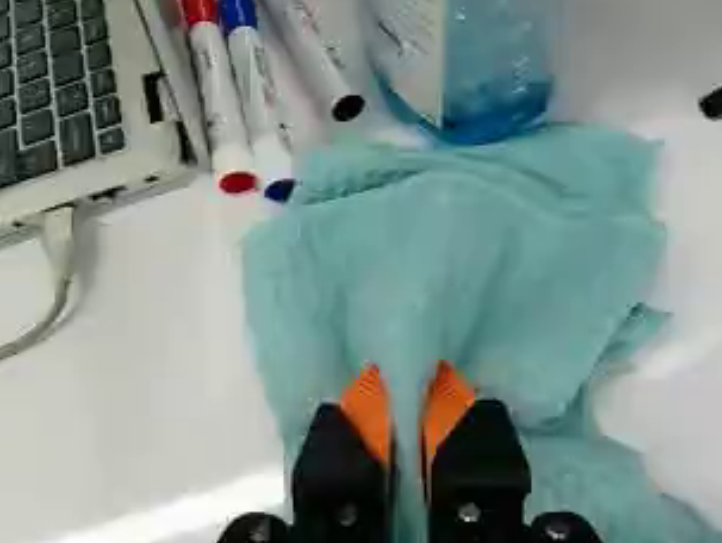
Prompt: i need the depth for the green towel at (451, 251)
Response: About 18.4 centimetres from the camera.

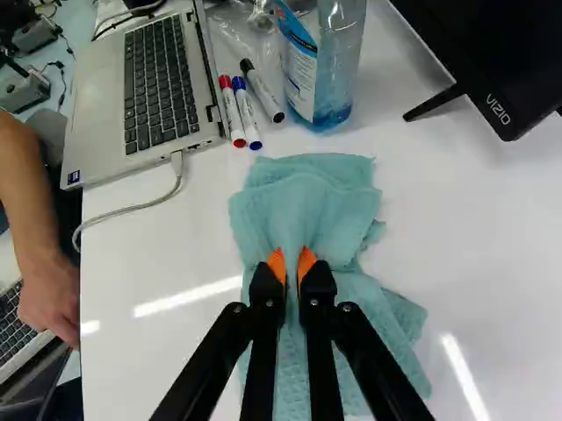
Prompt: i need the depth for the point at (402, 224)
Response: About 21.4 centimetres from the camera.

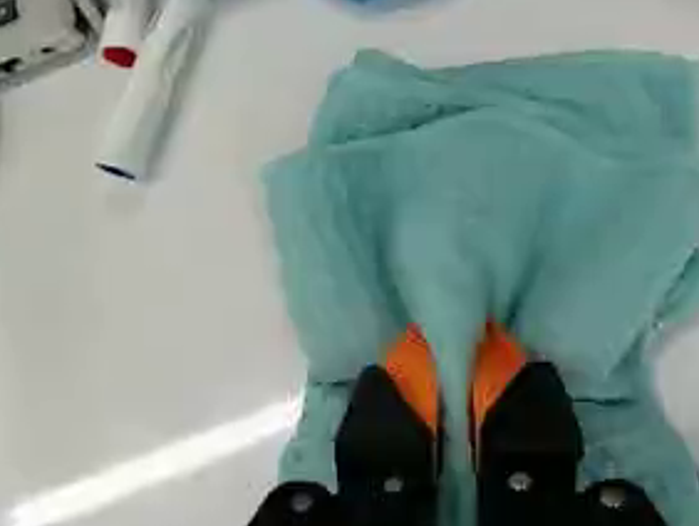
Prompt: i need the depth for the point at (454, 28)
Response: About 23.8 centimetres from the camera.

